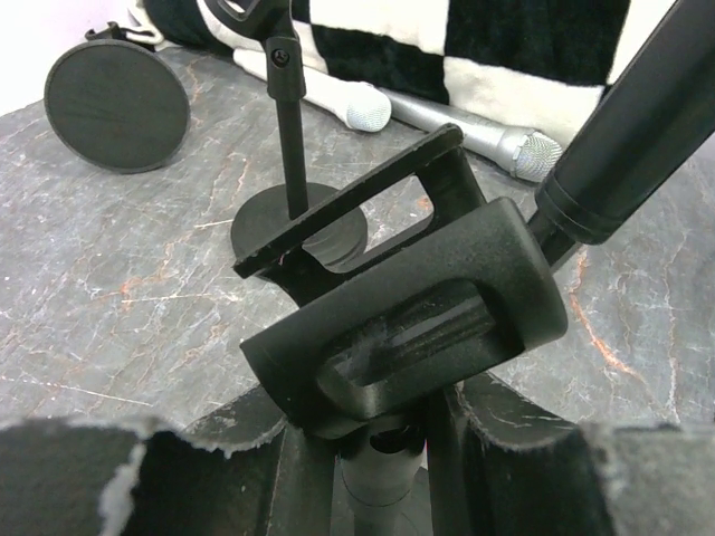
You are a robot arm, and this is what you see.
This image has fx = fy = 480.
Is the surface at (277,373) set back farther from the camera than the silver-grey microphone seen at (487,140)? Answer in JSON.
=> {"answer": false}
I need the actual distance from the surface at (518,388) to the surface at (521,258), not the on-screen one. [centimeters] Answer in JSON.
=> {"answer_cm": 27.7}
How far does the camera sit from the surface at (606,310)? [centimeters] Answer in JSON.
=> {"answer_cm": 36.3}
